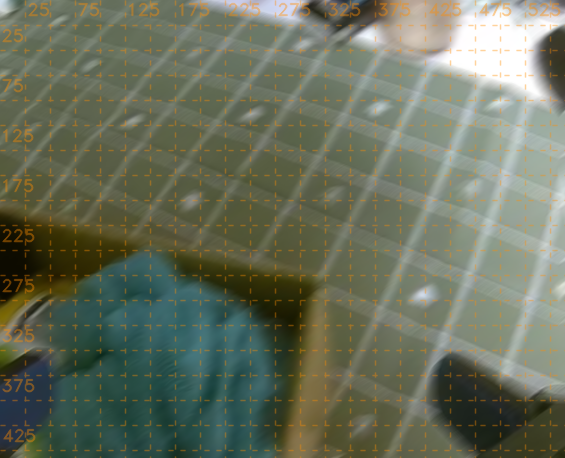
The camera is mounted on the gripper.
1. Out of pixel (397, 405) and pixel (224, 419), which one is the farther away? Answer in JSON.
{"estimate": "pixel (397, 405)"}
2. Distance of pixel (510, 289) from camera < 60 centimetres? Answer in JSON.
{"estimate": true}
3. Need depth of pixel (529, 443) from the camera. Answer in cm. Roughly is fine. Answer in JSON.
{"estimate_cm": 8}
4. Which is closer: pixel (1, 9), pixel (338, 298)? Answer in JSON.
{"estimate": "pixel (338, 298)"}
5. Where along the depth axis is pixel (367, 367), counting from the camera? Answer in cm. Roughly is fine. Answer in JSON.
{"estimate_cm": 36}
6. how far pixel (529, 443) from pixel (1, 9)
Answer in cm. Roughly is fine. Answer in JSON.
{"estimate_cm": 70}
